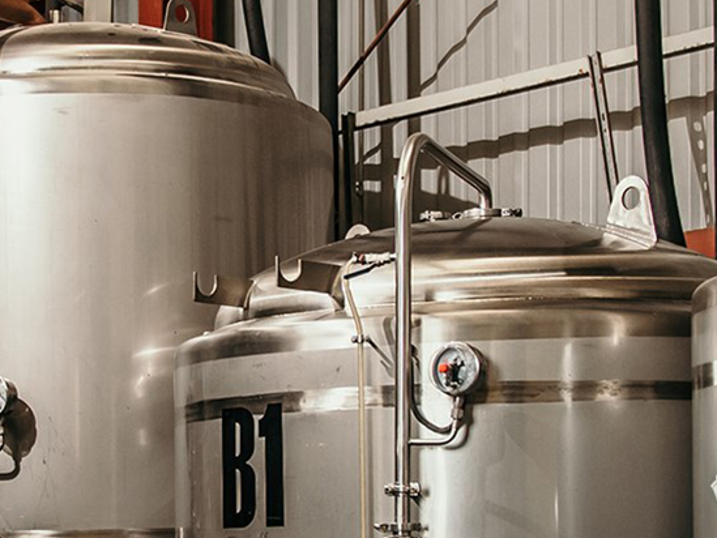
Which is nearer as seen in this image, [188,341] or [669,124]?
[188,341]

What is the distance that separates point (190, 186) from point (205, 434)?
0.98 metres

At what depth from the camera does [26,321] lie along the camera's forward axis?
4.49 metres

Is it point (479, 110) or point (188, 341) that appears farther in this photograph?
point (479, 110)

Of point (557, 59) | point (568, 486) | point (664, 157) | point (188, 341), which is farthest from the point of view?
point (557, 59)

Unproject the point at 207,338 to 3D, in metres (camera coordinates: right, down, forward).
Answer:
(-0.33, 0.15, 3.90)

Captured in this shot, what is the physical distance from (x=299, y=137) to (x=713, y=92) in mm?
1170

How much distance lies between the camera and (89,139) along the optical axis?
4.57 metres

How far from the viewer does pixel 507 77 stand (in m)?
5.60

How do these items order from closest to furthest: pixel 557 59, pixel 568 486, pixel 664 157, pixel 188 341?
1. pixel 568 486
2. pixel 188 341
3. pixel 664 157
4. pixel 557 59

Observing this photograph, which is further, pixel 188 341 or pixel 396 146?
pixel 396 146

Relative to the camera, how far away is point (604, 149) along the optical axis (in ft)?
16.5

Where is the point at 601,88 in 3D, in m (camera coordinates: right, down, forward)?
(0.70, -0.52, 5.12)

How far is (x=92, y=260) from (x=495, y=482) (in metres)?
1.56

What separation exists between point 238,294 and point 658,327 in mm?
1075

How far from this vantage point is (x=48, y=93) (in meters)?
4.58

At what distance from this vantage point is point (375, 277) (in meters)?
3.67

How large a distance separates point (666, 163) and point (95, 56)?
1561mm

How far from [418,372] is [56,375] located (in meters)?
1.37

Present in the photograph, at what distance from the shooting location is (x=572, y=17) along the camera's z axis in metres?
5.62

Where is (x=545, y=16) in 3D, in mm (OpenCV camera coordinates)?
(601, -814, 5717)

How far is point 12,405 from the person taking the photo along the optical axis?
442cm

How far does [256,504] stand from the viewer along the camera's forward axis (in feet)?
12.2
